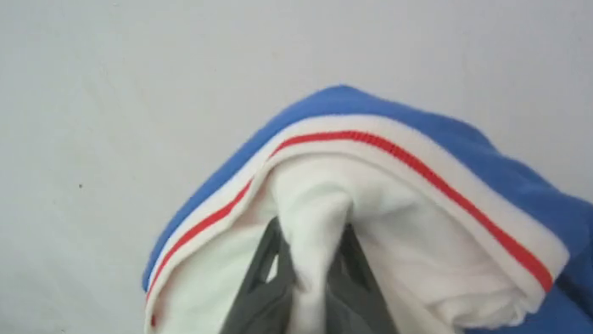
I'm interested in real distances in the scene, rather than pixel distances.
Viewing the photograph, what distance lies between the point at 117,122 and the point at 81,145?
0.265 ft

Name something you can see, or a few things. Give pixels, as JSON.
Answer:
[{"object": "whole shirt", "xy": [427, 229]}]

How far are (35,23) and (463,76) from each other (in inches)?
18.00

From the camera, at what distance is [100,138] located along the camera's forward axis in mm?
558

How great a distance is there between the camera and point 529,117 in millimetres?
401

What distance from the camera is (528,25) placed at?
0.350 meters

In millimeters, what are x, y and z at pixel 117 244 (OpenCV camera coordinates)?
(-285, 123, 686)

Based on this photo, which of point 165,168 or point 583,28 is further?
point 165,168

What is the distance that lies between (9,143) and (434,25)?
0.583 metres

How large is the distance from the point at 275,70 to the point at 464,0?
193 mm

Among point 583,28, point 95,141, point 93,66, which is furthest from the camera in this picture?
point 95,141

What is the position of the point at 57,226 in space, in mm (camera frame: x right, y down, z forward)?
(-386, 96, 697)

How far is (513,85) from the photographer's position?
386 mm

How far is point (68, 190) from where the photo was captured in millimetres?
641

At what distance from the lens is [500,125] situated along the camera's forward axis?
1.352ft

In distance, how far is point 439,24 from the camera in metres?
0.369

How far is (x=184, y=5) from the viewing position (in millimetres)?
416

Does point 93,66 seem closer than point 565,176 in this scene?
No
